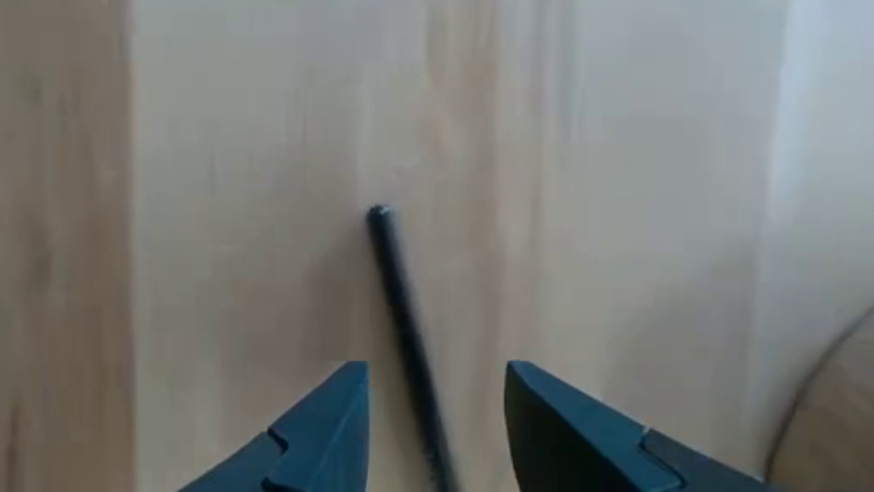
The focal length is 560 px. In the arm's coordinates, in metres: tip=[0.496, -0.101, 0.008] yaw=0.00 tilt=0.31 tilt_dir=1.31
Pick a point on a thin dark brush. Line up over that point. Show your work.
Thin dark brush: pixel (409, 344)
Spot straight below the gripper: (444, 378)
Offset right in the image ≈ -0.007 m
Offset up in the image ≈ 0.008 m
Image right, in the arm's axes = (cos(yaw), sin(yaw)) = (cos(0.00), sin(0.00)) = (1.000, 0.000)
Image up, in the arm's axes = (-sin(yaw), cos(yaw)) = (0.000, 1.000)
Move = offset right × image right + offset up × image up = -0.007 × (1.000, 0.000) + 0.008 × (0.000, 1.000) = (-0.007, 0.008) m
Goal = tip + move = (0.496, -0.101) + (-0.007, 0.008) = (0.489, -0.093) m
Distance to move = √((-0.007)² + 0.008²) = 0.011 m
Already lined up (within 0.02 m)? 0.011 < 0.02, so yes
